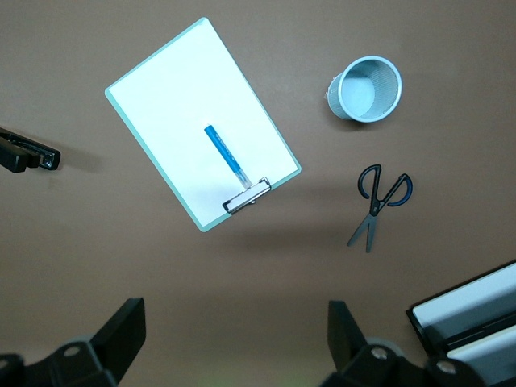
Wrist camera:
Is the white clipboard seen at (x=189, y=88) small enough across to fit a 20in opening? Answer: yes
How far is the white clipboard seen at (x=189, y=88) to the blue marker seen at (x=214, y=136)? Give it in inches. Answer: 3.7in
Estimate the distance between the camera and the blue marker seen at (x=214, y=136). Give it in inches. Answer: 21.4in
